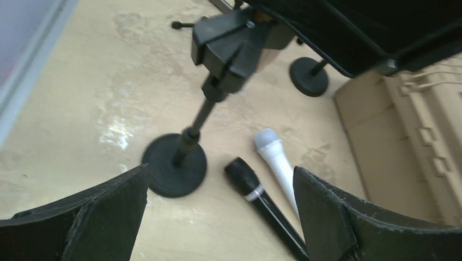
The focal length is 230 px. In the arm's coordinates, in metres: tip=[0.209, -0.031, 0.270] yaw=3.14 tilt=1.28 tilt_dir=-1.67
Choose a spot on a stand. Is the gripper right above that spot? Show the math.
Stand: pixel (175, 173)
Where the gripper would land: (177, 211)
Gap right in the picture ≈ -0.010 m
Gap up in the picture ≈ 0.058 m
Picture right, in the arm's axes = (cos(yaw), sin(yaw)) = (cos(3.14), sin(3.14)) = (-1.000, 0.002)
Picture up, in the arm's axes = (-sin(yaw), cos(yaw)) = (-0.002, -1.000)
Move = gap right × picture right + gap up × picture up = -0.010 × (-1.000, 0.002) + 0.058 × (-0.002, -1.000) = (0.010, -0.058) m
New position = tip + move = (0.209, -0.031) + (0.010, -0.058) = (0.219, -0.089) m
Length of the move = √(0.010² + (-0.058)²) = 0.059 m
Lined up (within 0.02 m)? 0.059 ≥ 0.02, so no
